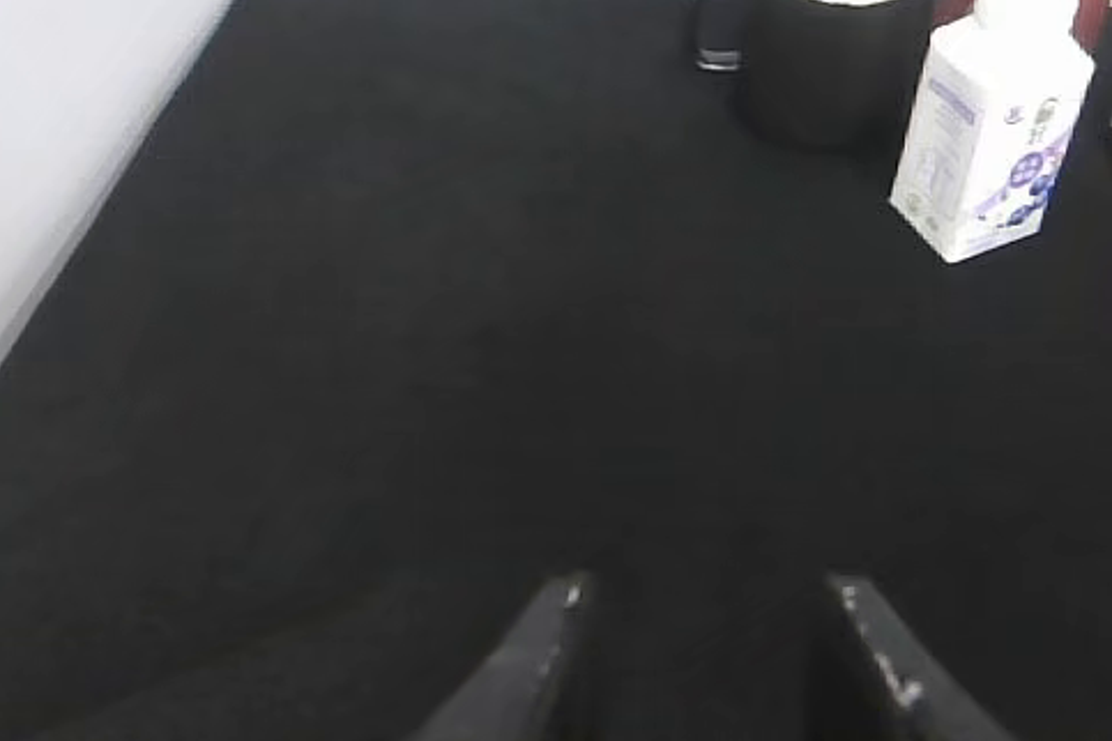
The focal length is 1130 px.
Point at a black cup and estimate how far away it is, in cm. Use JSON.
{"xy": [829, 51], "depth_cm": 53.4}
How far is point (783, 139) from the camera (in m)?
0.565
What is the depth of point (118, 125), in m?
0.528
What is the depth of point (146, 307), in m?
0.457
